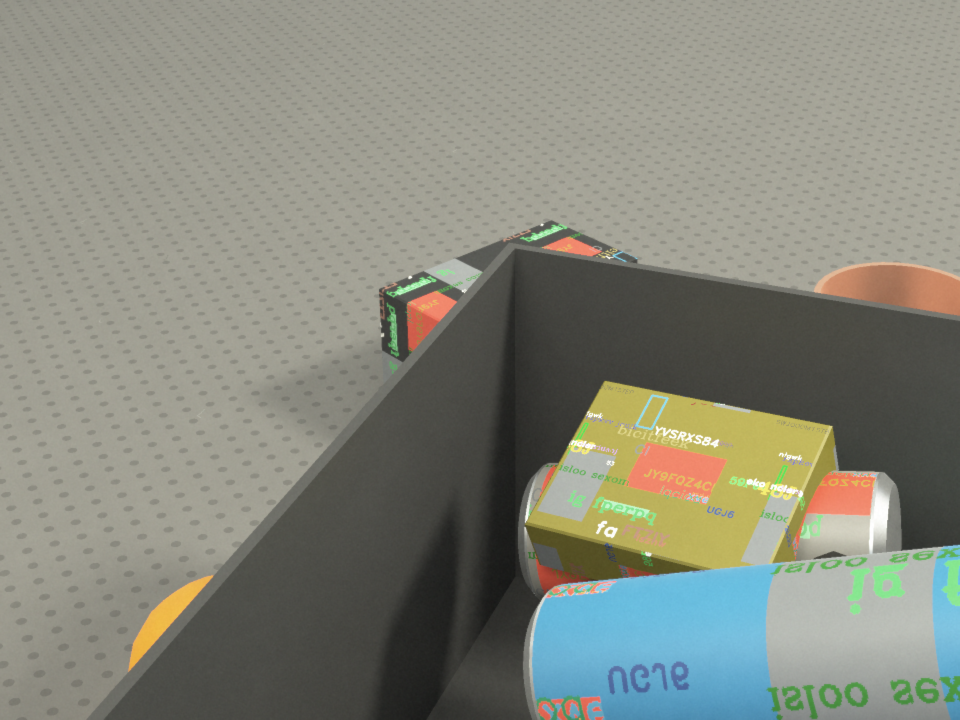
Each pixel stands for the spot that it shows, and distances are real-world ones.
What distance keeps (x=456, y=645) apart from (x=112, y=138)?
2.211 ft

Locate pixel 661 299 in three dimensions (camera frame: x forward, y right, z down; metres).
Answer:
(0.637, 0.072, -0.024)

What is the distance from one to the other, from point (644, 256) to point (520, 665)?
410mm

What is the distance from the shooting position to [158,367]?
35.93 inches

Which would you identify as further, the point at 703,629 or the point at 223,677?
the point at 223,677

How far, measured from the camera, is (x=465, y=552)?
662 mm

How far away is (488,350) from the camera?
0.644 metres

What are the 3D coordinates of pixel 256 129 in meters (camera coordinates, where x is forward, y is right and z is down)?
(1.230, -0.172, -0.177)

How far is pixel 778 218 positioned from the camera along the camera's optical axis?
107.8 cm

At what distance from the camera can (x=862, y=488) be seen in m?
0.557

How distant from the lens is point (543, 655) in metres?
0.453

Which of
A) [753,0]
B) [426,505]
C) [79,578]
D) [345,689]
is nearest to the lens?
[345,689]

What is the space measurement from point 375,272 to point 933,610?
647 millimetres

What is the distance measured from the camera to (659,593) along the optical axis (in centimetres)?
44.9

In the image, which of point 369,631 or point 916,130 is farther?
point 916,130

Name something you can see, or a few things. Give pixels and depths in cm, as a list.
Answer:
- box (678, 487): 56.3 cm

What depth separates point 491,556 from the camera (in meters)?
0.696

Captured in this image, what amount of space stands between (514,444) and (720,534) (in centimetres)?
16.9
